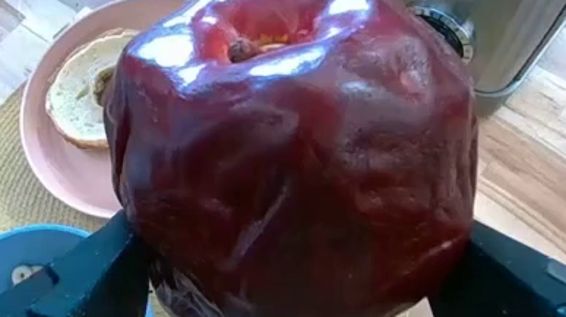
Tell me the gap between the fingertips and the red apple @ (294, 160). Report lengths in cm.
4.9 centimeters.
